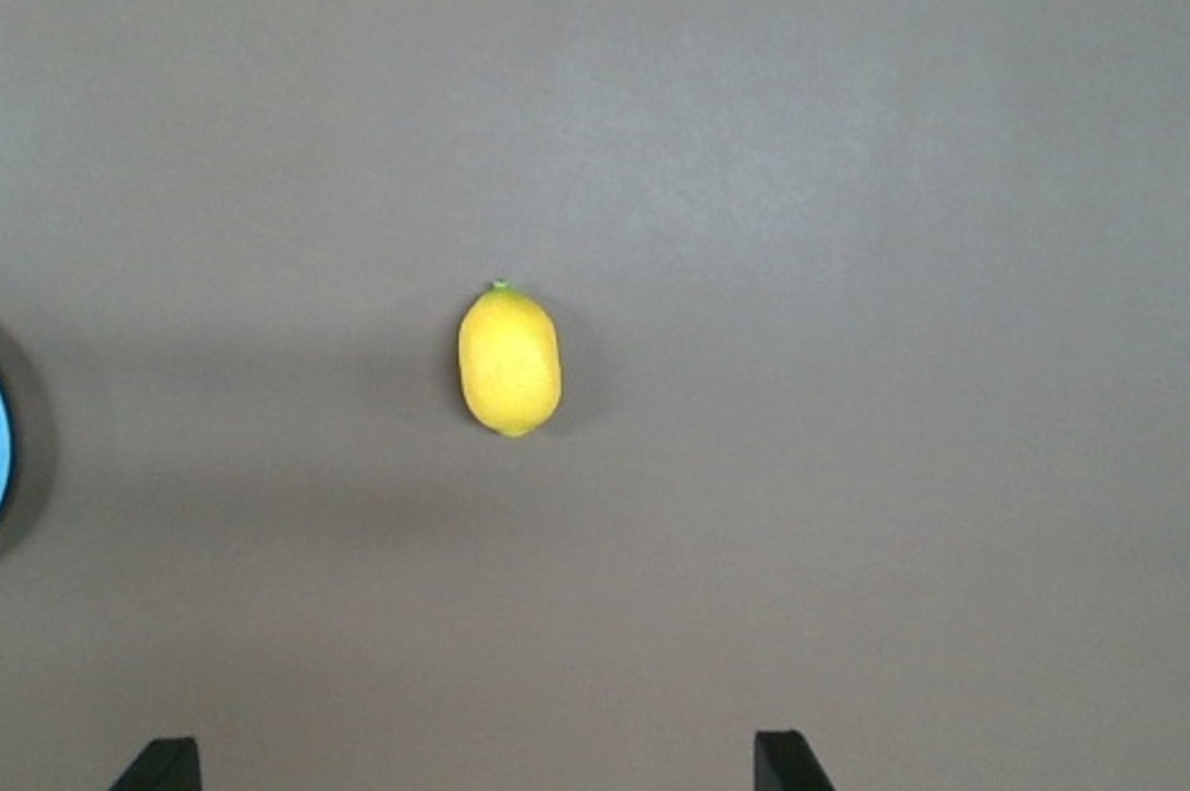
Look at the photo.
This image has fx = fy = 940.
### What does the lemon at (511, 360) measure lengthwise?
Roughly 0.090 m

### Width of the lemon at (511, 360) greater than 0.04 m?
Yes

